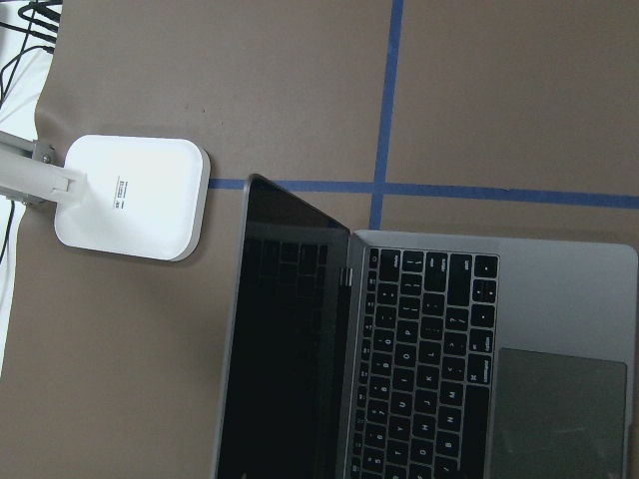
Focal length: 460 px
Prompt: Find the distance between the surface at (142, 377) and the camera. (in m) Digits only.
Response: 0.452

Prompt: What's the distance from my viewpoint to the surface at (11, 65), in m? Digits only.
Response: 0.703

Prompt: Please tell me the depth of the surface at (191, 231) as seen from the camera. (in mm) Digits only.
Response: 439

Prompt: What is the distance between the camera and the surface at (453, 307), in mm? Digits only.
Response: 364

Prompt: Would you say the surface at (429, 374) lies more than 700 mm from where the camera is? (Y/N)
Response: N

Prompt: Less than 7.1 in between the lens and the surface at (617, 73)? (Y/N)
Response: N

